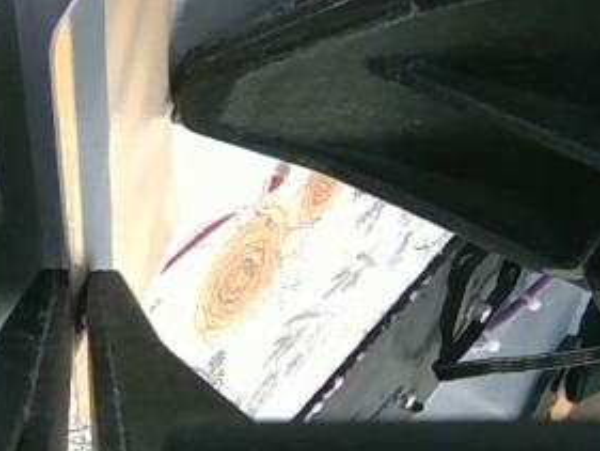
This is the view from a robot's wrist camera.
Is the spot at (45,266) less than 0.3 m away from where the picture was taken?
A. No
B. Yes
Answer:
B. Yes
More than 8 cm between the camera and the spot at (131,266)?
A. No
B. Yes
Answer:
B. Yes
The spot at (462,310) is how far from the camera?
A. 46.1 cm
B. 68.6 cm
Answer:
A. 46.1 cm
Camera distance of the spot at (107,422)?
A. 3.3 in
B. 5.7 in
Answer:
A. 3.3 in
